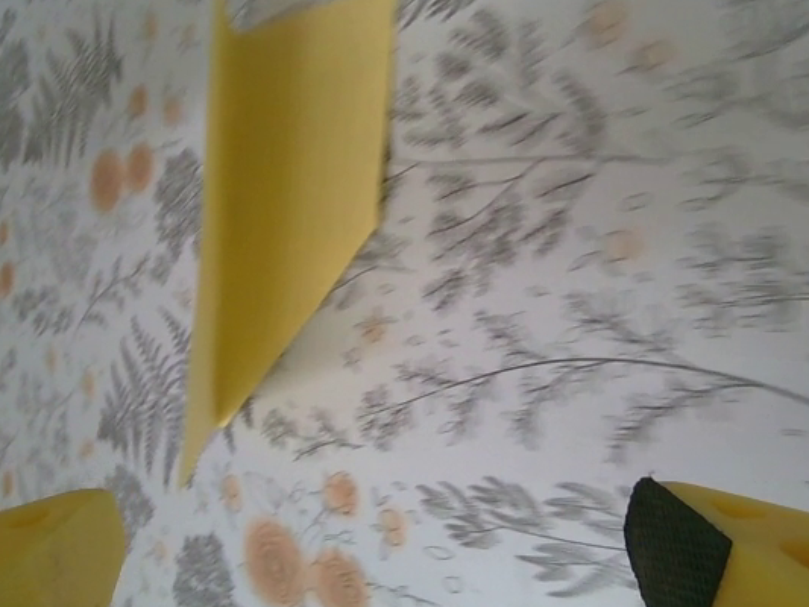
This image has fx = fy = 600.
Prompt: Estimate how much forward motion is left before the fingertips draw even with the yellow paper at x=301, y=82. [centimeters] No need to be exact.
Response: 20 centimeters.

Prompt: Does the yellow paper at x=301, y=82 lie on the left-hand or right-hand side of the gripper?
Response: Left.

Prompt: How much up-down offset separates the yellow paper at x=301, y=82 from the TCP's approach line in the tool frame? [centimeters] No need to be exact.
Response: 4 centimeters up.

